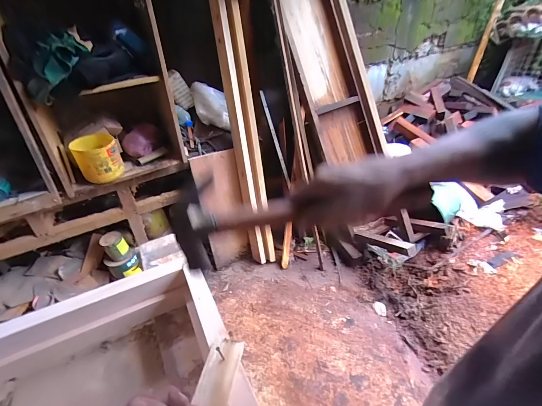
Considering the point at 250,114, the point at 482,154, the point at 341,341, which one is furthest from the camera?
the point at 250,114

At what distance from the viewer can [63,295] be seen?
61.58 inches

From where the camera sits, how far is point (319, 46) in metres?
1.657

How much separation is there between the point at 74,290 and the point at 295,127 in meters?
1.546

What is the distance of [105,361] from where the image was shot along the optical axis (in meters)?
0.517

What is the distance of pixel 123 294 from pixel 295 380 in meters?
0.975

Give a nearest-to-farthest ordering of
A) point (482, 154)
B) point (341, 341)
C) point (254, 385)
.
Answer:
point (482, 154) → point (254, 385) → point (341, 341)

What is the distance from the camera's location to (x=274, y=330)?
4.643ft

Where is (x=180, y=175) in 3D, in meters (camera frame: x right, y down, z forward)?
(-0.489, -0.146, 1.525)

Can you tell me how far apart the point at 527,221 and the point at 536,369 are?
7.034 feet

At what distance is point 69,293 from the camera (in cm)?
157.4

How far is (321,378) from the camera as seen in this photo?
1217 millimetres

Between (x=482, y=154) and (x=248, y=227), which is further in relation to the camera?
(x=248, y=227)

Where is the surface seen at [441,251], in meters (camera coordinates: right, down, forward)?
(1.006, 0.285, 1.676)

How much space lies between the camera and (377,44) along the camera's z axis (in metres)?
2.316

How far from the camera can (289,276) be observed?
168.7 cm

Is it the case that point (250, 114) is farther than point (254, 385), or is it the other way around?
point (250, 114)

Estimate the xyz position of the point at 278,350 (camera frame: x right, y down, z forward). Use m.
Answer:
(0.037, 0.693, 1.331)

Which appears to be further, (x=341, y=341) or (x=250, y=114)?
(x=250, y=114)

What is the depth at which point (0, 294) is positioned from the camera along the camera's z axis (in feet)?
4.870

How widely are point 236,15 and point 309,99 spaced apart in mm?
579

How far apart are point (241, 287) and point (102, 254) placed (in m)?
0.831

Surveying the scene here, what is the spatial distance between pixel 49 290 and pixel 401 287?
1.931 meters
